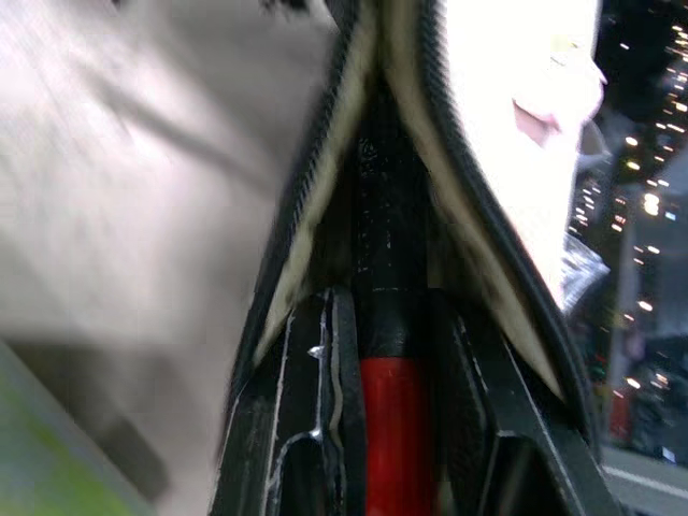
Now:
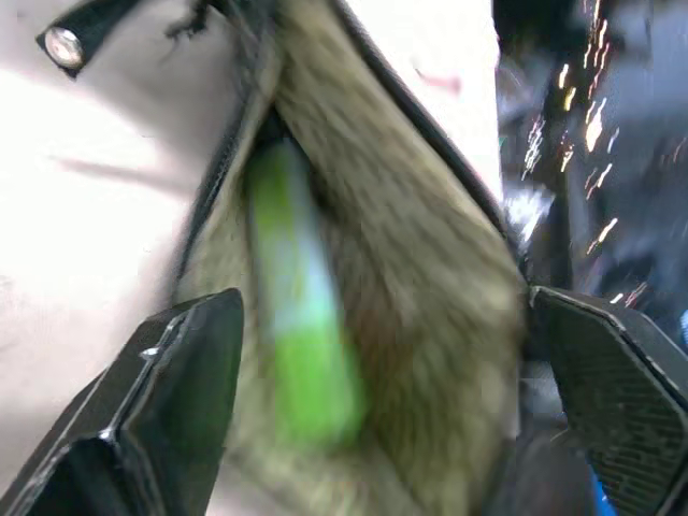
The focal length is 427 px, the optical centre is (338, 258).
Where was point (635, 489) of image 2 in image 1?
on the gripper
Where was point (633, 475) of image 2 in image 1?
on the gripper
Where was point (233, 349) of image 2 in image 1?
on the gripper
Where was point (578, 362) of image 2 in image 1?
on the gripper
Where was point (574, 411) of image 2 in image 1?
on the gripper
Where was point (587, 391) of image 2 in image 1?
on the gripper
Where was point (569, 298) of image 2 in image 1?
on the gripper
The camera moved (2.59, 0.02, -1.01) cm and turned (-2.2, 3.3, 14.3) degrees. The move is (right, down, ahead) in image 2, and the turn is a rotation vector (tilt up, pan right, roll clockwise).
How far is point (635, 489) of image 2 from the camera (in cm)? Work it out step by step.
In image 1: it moves with the camera, so can't triangulate
Depth ~ 6.7 cm
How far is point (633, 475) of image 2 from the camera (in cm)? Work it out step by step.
In image 1: it moves with the camera, so can't triangulate
Depth ~ 6.7 cm
